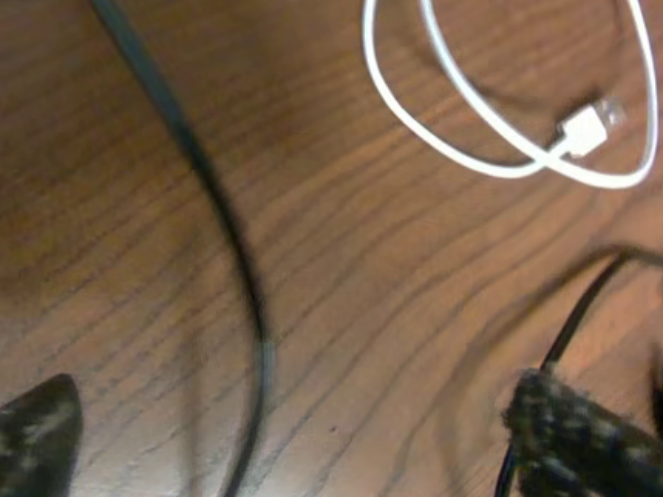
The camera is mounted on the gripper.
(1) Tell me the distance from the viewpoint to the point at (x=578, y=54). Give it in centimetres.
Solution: 20.7 centimetres
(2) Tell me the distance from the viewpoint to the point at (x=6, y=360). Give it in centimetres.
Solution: 12.8 centimetres
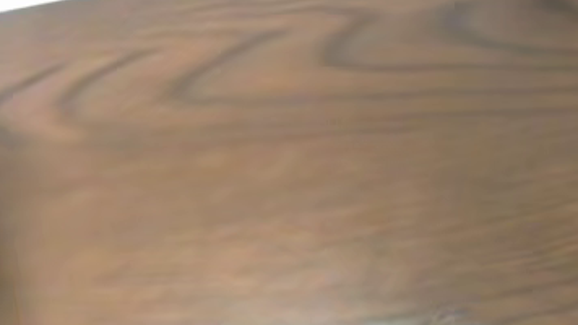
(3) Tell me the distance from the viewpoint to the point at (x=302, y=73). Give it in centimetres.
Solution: 42.4 centimetres
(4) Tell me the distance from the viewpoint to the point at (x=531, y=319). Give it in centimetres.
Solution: 34.6 centimetres
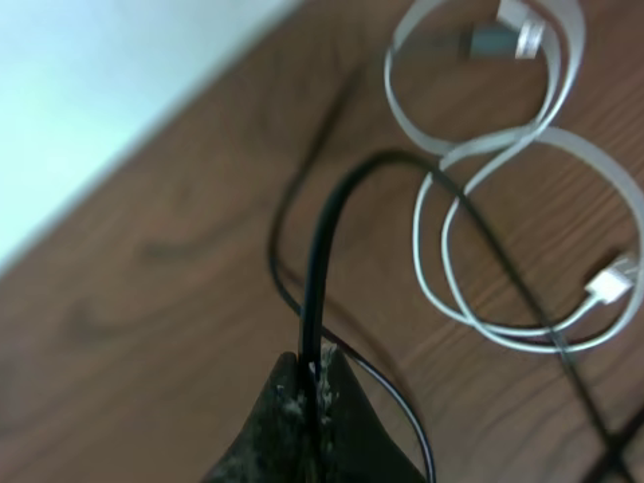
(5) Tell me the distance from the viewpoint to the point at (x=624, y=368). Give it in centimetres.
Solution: 23.3 centimetres
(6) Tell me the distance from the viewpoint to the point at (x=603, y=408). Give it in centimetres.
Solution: 23.2 centimetres
